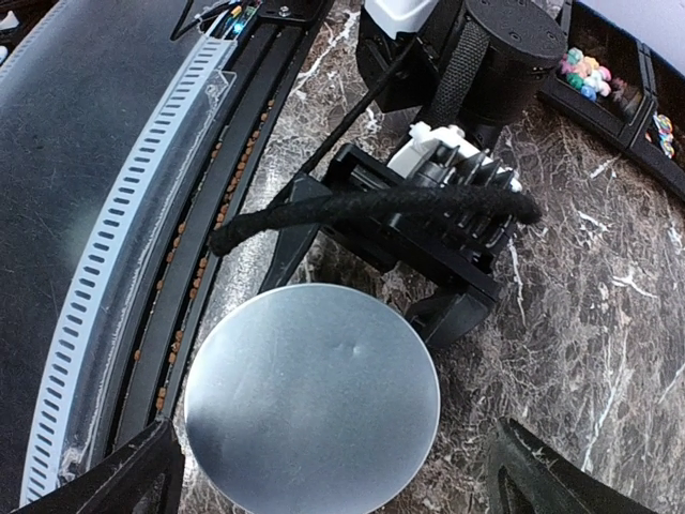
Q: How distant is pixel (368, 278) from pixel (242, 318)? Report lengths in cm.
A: It's about 16.8 centimeters.
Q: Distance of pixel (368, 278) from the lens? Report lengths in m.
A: Pixel (368, 278) sits about 0.270 meters away.
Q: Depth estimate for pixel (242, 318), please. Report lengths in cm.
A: About 11.2 centimeters from the camera.
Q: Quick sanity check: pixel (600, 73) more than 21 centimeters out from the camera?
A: Yes.
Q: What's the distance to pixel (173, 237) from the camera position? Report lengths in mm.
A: Close to 280 millimeters.
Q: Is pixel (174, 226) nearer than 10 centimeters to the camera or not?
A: No.
